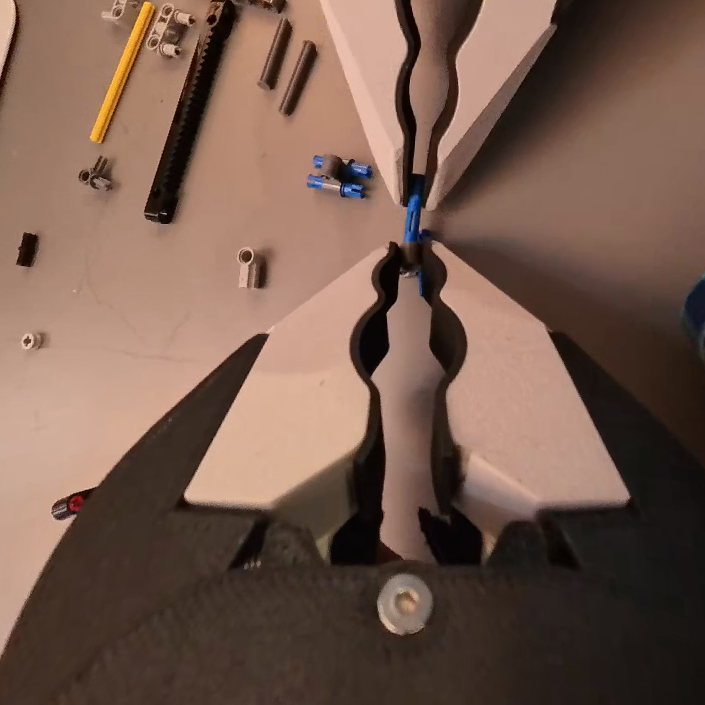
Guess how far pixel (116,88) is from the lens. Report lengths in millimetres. About 209 mm.
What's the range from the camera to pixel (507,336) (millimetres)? It's 91 mm away.
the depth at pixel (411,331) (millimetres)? It's roughly 156 mm from the lens.
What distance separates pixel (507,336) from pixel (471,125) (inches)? My estimate is 2.6 in.
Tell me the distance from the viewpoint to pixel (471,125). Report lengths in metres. It's about 0.117 m away.
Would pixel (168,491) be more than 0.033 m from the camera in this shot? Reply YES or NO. YES
